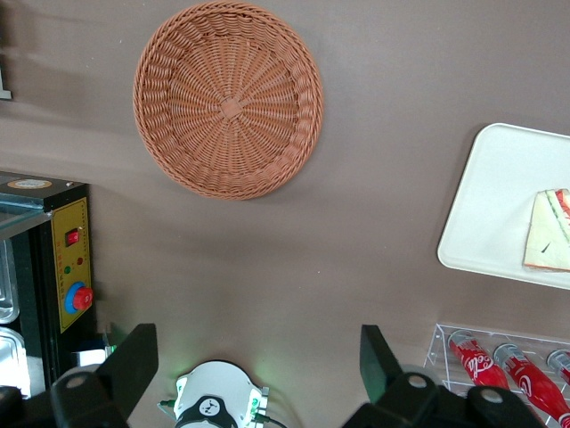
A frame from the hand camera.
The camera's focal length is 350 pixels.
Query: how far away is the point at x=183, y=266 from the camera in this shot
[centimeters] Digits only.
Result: 67.8
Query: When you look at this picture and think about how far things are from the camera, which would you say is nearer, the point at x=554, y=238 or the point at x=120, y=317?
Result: point at x=554, y=238
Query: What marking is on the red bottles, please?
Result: White cursive lettering
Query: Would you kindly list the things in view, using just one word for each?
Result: Basket, tray, sandwich, bottles, machine, robot
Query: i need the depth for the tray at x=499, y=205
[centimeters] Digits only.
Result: 60.8
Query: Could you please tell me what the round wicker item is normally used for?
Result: It is normally used for holding or serving items such as bread or fruit.
